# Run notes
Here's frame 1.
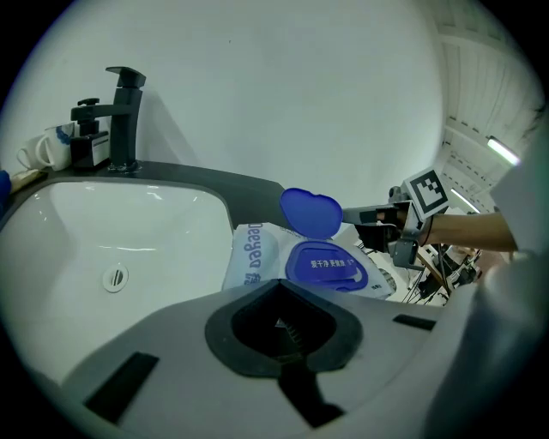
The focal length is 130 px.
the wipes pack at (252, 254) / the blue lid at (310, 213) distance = 12 cm.
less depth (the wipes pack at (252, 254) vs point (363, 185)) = The wipes pack at (252, 254).
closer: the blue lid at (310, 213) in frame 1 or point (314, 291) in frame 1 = Point (314, 291) in frame 1.
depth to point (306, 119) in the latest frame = 31 cm.
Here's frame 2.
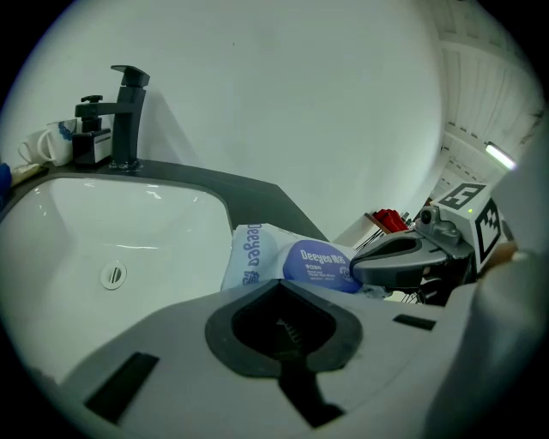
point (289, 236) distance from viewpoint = 15 cm.
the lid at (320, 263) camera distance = 14 cm.
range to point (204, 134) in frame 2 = 24 cm.
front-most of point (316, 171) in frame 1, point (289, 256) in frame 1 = Point (289, 256) in frame 1.
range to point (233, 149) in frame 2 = 29 cm.
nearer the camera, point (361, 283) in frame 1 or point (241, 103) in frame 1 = Point (361, 283) in frame 1.
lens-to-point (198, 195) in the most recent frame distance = 21 cm.
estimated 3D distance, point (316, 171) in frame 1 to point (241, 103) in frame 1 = 32 cm.
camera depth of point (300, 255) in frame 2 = 13 cm.
